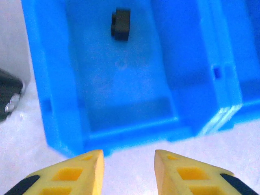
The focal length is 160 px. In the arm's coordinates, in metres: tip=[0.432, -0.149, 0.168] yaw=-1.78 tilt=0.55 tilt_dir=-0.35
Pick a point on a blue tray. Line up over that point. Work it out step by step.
Blue tray: at (53, 102)
Where the gripper would land: (120, 132)
Gap right in the picture ≈ -0.056 m
Gap up in the picture ≈ 0.035 m
Picture right, in the arm's axes = (cos(yaw), sin(yaw)) = (cos(-1.78), sin(-1.78)) = (-0.208, -0.978)
Picture up, in the arm's axes = (-sin(yaw), cos(yaw)) = (0.978, -0.208)
Move = gap right × picture right + gap up × picture up = -0.056 × (-0.208, -0.978) + 0.035 × (0.978, -0.208) = (0.046, 0.047) m
Target = tip + move = (0.432, -0.149) + (0.046, 0.047) = (0.478, -0.102) m
Length of the move = √(0.046² + 0.047²) = 0.066 m
Already lined up (within 0.02 m)? 0.066 ≥ 0.02, so no
